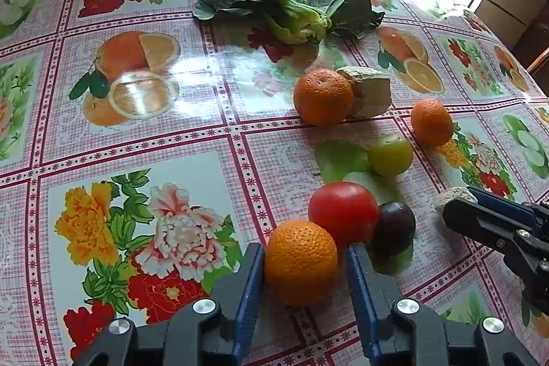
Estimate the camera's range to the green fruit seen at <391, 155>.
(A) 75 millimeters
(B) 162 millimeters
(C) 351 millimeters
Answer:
(B)
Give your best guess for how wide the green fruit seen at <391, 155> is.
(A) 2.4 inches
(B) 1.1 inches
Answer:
(B)
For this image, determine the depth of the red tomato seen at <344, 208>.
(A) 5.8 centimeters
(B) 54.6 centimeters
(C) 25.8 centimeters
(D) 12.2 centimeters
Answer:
(D)
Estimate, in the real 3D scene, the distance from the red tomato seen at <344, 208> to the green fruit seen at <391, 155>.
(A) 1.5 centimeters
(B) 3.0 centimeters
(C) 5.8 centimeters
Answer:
(C)
